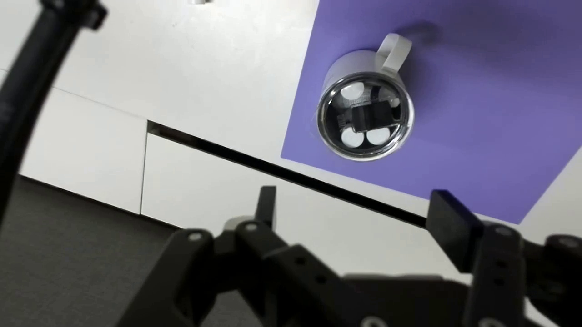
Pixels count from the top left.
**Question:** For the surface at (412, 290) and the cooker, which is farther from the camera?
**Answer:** Cooker not found

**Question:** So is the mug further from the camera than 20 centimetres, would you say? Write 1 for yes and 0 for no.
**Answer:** 1

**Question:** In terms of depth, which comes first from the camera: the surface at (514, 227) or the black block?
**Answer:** The black block

